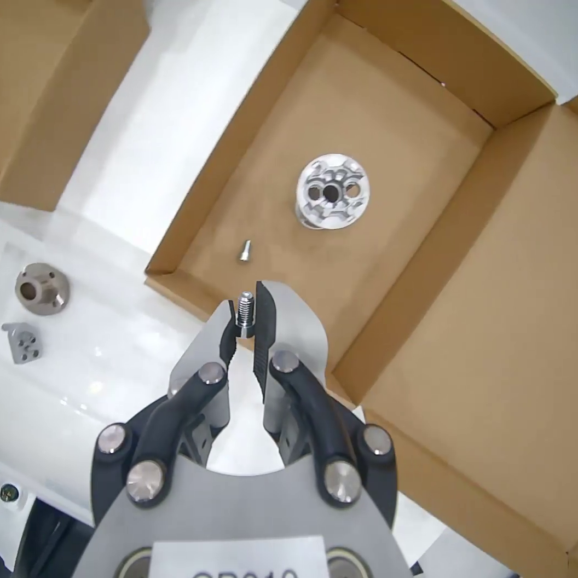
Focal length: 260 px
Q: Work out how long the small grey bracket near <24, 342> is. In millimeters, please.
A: 46 millimeters
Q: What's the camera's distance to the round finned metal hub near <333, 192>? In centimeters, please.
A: 21.3 centimeters
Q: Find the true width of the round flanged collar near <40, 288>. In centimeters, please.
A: 6.0 centimeters
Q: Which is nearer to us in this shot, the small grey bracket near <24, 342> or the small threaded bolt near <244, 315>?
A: the small threaded bolt
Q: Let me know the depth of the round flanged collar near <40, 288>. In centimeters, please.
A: 26.1 centimeters
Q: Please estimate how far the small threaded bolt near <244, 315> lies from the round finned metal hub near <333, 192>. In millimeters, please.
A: 147 millimeters
